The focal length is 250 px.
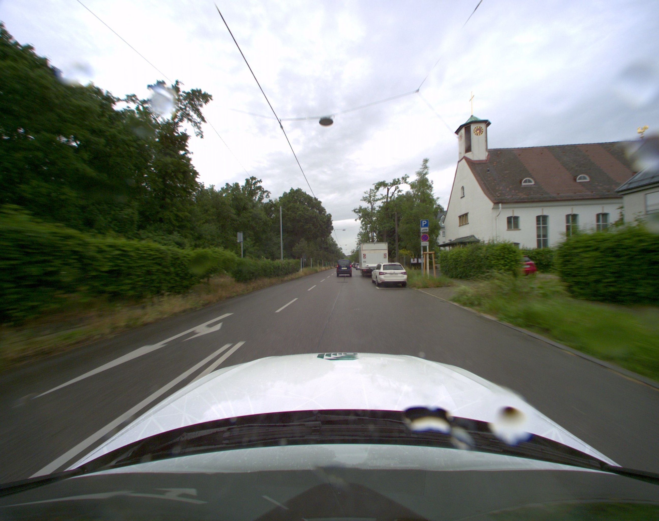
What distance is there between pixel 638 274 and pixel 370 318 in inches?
287

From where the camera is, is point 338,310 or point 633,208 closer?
point 338,310

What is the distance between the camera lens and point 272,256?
41.5m

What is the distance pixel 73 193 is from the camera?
37.3ft

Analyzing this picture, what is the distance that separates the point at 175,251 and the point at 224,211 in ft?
57.8

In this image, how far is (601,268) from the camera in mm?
7523

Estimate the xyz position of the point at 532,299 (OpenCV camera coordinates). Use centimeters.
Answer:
(497, 100, 619)

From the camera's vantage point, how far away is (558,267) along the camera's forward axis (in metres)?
8.92

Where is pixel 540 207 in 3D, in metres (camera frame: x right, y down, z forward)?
(19.42, -4.76, 23.20)

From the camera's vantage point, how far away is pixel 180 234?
17956 mm

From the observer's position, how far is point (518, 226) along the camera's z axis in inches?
935

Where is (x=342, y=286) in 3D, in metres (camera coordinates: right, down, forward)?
(0.52, 1.70, 15.45)

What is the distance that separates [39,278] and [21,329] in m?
0.94

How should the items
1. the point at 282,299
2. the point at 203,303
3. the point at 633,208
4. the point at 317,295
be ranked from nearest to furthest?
the point at 203,303
the point at 282,299
the point at 317,295
the point at 633,208

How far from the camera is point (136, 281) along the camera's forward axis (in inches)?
276

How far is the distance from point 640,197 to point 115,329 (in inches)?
1067

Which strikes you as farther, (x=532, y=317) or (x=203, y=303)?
(x=203, y=303)

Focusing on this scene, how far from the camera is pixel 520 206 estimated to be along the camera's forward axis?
23319 millimetres

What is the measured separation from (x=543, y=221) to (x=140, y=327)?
3050 cm

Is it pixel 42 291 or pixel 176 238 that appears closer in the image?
pixel 42 291

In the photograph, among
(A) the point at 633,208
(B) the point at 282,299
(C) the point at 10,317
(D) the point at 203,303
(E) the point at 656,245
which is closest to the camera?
(C) the point at 10,317

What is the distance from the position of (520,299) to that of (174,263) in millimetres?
10668

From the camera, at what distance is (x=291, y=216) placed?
51.8 m
